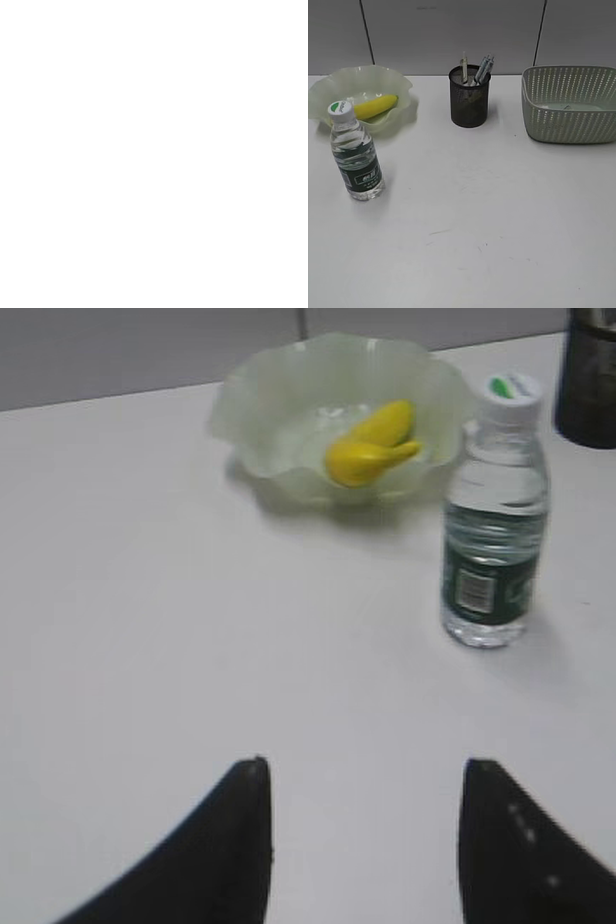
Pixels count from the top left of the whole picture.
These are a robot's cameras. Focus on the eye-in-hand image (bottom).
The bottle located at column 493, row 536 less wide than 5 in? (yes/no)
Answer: Yes
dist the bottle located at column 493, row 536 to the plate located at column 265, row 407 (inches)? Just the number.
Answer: 12.0
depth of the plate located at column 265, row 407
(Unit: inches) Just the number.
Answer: 24.0
